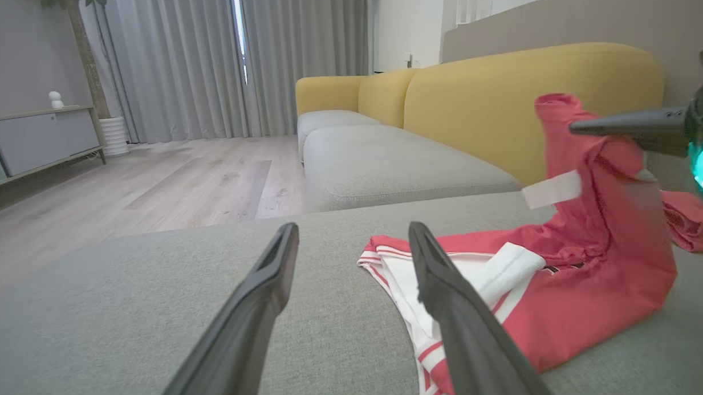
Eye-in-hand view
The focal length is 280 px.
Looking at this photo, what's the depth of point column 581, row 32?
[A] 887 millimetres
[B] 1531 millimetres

A

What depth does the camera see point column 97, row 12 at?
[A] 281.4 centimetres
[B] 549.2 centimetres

A

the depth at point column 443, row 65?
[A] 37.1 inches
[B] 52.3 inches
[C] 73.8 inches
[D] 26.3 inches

B

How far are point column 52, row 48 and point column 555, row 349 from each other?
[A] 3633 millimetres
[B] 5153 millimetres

A

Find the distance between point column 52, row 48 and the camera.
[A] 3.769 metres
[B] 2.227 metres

B

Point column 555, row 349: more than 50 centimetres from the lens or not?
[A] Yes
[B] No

B

